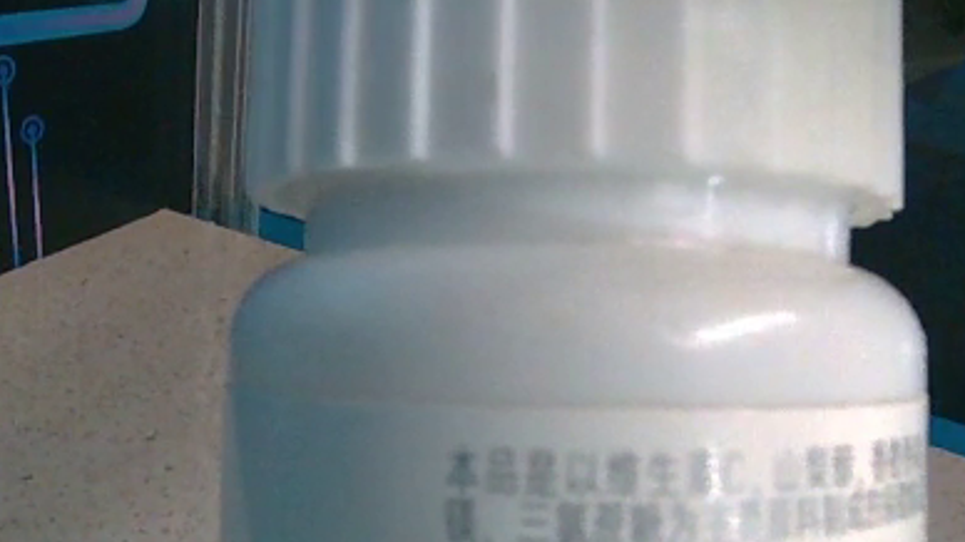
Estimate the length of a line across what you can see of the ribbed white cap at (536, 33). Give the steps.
Actual size ≈ 3.9 cm
Endpoints: (254, 29), (898, 40)
Size in pixels = √((898 − 254)² + (40 − 29)²) = 644 px
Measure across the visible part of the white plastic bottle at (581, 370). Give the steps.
Actual size ≈ 4.0 cm
Endpoints: (234, 367), (923, 374)
Size in pixels = √((923 − 234)² + (374 − 367)²) = 689 px
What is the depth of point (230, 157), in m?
0.737
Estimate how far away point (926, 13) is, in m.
0.122
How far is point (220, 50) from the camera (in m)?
0.705
